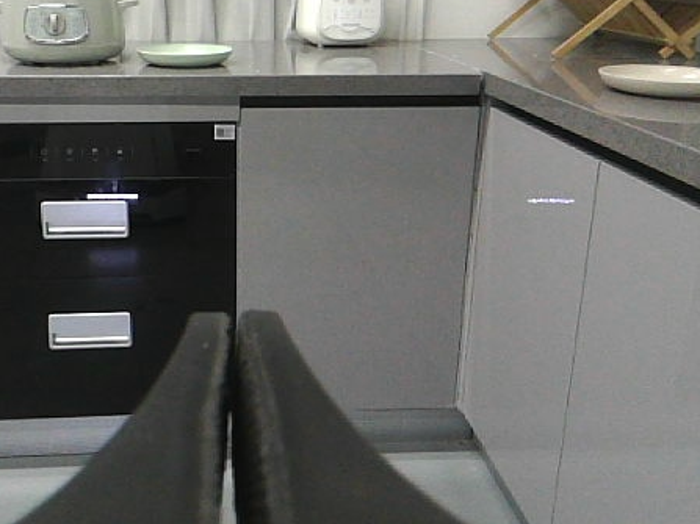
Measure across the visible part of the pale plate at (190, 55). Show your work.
Physical size ~ 17.9 cm
Opposite edges: (140, 55), (229, 55)
Apparent size = 229 - 140 = 89 px
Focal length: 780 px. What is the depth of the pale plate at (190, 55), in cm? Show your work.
Depth = focal length * physical size / apparent size = 780 * 17.9 / 89 = 156.9 cm
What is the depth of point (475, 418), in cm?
155.1
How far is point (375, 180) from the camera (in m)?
1.50
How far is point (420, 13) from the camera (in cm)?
202.6
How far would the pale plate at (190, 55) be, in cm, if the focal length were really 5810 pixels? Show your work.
Depth = focal length * physical size / apparent size = 5810 * 17.9 / 89 = 1168.5 cm
